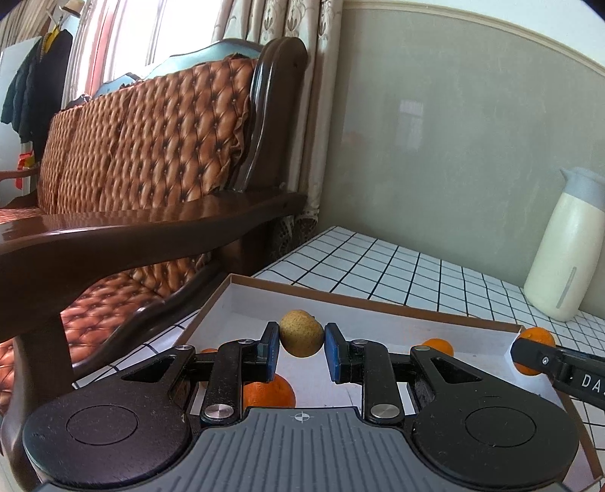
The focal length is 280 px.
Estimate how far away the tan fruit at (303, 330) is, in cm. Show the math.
Real size ≈ 2.1 cm
Edges: (285, 349), (315, 319)
Size in pixels = √((315 − 285)² + (349 − 319)²) = 42 px
Distance = focal length × real size / size in pixels = 280 × 2.1 / 42 = 14.0 cm
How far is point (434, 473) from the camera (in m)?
0.04
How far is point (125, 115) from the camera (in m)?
0.64
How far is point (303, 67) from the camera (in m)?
0.50
